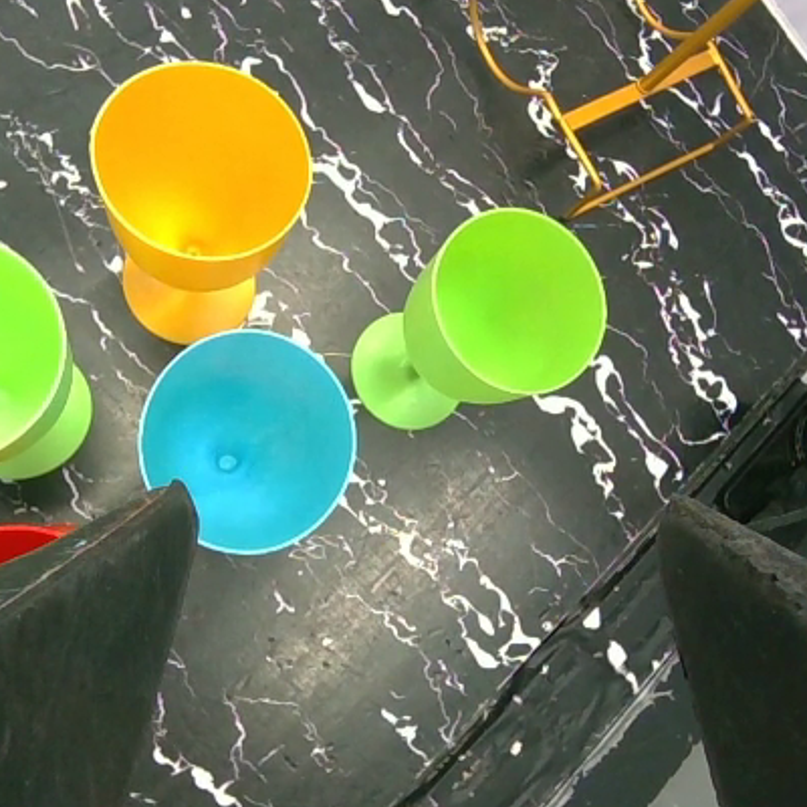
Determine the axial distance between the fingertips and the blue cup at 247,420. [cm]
16.0 cm
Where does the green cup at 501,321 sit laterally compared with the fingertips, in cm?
right 3.6 cm
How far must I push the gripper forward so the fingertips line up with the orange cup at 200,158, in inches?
9.1 in
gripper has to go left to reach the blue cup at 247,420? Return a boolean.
true
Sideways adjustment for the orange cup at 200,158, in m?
left 0.104 m
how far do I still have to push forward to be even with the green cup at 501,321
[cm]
21.7 cm
